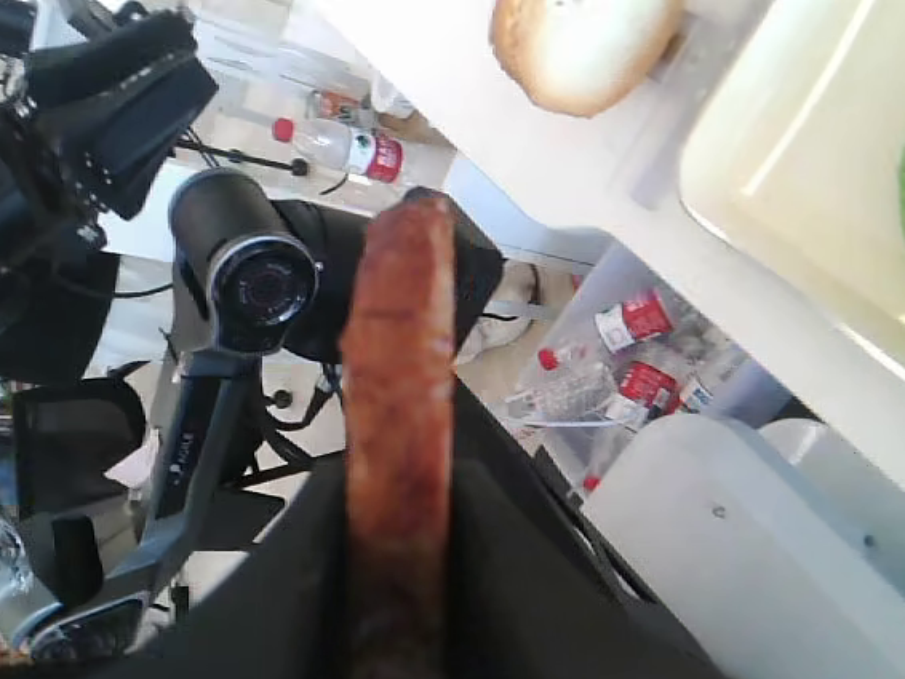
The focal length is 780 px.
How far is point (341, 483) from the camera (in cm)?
10.7
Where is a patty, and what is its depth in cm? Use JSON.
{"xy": [398, 409], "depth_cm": 9.1}
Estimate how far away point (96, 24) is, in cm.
108.4
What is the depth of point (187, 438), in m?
0.501
